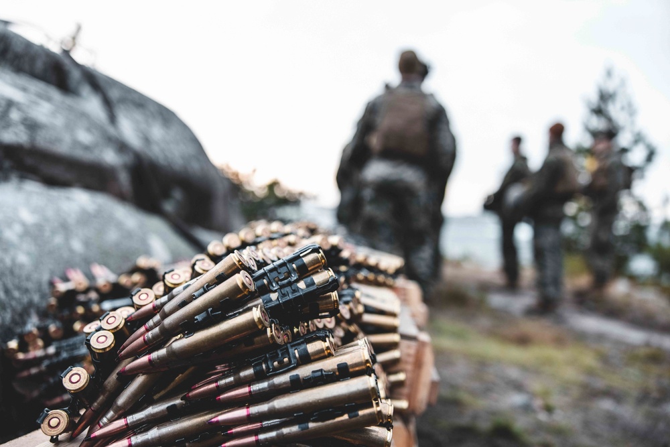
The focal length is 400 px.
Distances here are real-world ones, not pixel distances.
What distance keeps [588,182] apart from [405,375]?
9.38 m

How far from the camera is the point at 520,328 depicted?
6.46 m

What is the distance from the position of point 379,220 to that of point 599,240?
682cm

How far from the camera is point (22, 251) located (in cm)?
212

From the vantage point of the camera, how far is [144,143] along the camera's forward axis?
4.01 metres

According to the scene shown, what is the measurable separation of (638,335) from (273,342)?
796 cm

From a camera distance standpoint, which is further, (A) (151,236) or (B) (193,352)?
(A) (151,236)

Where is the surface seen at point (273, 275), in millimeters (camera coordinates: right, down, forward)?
(-202, 170, 1314)

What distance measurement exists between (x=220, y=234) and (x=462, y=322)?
4.16 metres

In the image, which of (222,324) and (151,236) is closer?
(222,324)

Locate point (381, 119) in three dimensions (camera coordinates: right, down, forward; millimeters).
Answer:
(624, -1392, 5340)

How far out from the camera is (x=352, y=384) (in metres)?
1.08

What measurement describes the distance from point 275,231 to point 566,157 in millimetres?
6607

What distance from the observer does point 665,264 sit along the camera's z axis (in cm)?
1213

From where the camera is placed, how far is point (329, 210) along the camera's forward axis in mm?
8602

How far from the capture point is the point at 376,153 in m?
5.48

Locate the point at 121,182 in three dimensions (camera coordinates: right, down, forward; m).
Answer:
(-1.94, -0.37, 3.62)

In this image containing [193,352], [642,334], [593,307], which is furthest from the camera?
[593,307]

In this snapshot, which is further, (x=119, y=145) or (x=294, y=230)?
(x=119, y=145)

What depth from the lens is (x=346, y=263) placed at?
1932 mm

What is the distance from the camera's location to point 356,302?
171cm

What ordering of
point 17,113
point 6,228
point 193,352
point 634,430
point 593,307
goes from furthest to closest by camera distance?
point 593,307 → point 634,430 → point 17,113 → point 6,228 → point 193,352

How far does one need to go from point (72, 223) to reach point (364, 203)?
3.62 m
